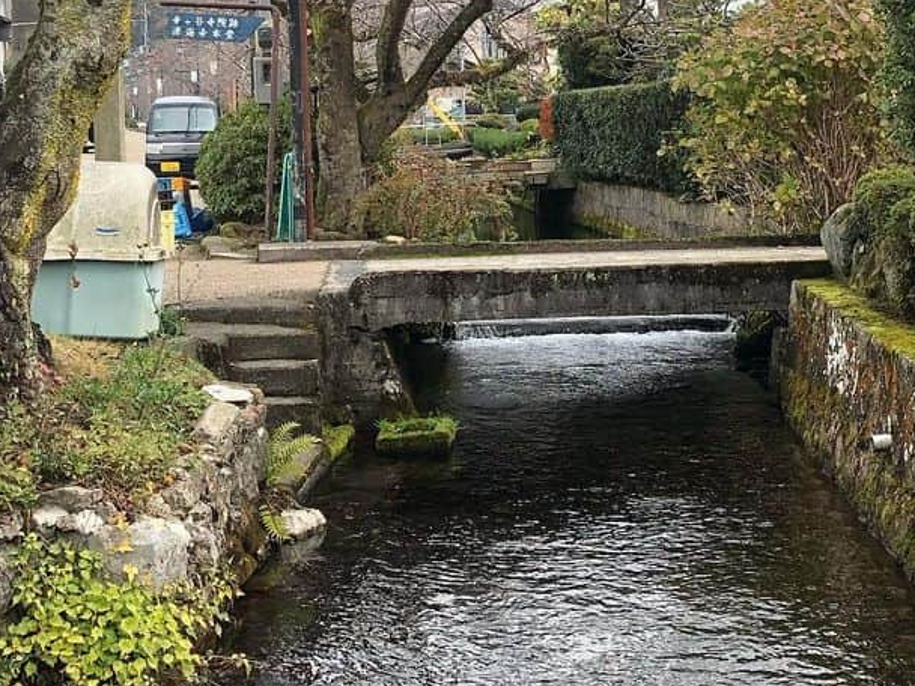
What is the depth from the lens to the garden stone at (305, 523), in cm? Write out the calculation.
Edges: (278, 525), (326, 525)
Actual size across the view ≈ 33.7 cm
Size in pixels = 326 − 278 = 48 px
Focal length ≈ 1430 px
Distance from the camera = focal length × actual size ÷ size in pixels = 1430 × 33.7 ÷ 48 = 1004.0 cm
